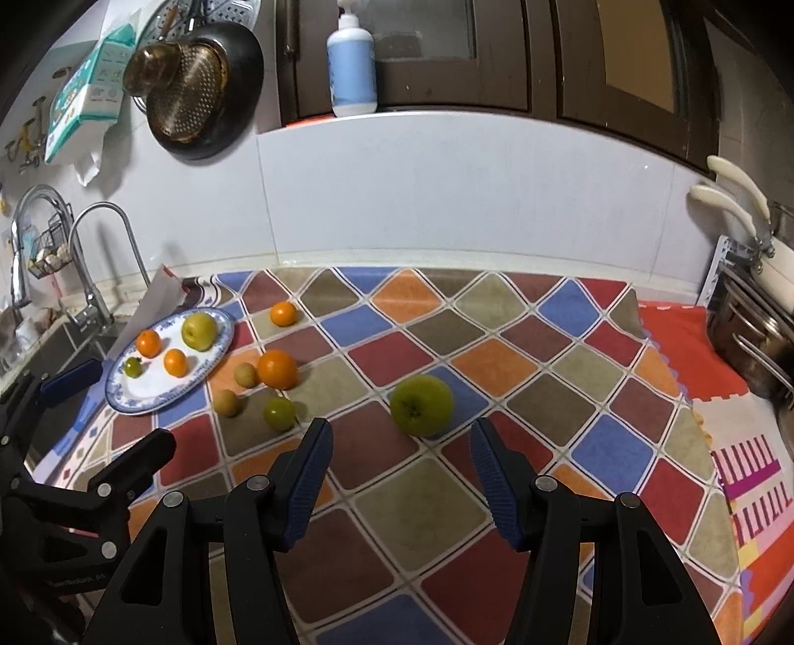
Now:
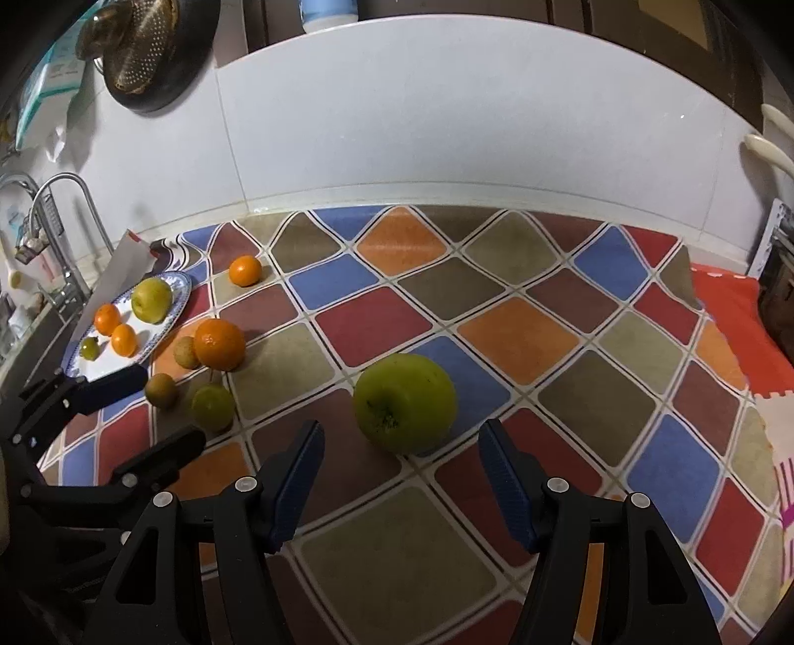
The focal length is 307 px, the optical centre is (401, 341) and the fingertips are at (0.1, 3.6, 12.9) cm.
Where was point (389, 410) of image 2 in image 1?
[414, 407]
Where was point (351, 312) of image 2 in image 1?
[374, 349]
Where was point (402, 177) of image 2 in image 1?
[407, 245]
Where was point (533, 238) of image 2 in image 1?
[507, 293]
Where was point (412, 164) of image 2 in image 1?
[416, 235]
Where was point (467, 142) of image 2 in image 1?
[459, 218]
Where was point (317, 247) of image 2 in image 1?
[339, 298]
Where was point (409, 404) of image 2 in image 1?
[427, 403]
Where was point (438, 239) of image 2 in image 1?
[435, 295]
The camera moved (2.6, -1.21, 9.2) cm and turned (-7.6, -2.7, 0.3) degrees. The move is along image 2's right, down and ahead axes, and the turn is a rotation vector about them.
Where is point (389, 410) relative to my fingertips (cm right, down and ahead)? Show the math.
Match in image 1: (414, 407)
Lens distortion: small
With the camera's turn undone = (414, 407) rotated by (7.6, 2.7, -0.3) degrees = (428, 365)
Shift in y = 365 - 410 = -45 px
Pixels from centre = 365 - 341 = 24 px
Depth = (focal length × move down - pixels from centre × move ahead) / shift = (307 × (-1.21) - 24 × 9.2) / (-45) = (-371.47 - 220.8) / (-45) = -592.27 / (-45) = 13.2 cm
Right of the camera = (x - centre x) × depth / focal length = (389 - 401) × 13.2 / 307 = -0.5 cm
Down from the camera = (y - centre y) × depth / focal length = (410 - 341) × 13.2 / 307 = 3.0 cm
From the fingertips = (right, down, depth) - fingertips = (-0.5, 3.0, 13.2) - (0.1, 3.6, 12.9) = (-0.6, -0.6, 0.3) cm
Between the fingers? yes
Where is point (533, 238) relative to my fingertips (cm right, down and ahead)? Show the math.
Match in image 1: (507, 293)
Lens distortion: too large to triangulate
Depth ≈ 26.0 cm
Right of the camera ≈ 12.5 cm
Down from the camera ≈ -9.7 cm
From the fingertips = (right, down, depth) - fingertips = (12.5, -9.7, 26.0) - (0.1, 3.6, 12.9) = (12.4, -13.3, 13.1) cm
Between the fingers? no
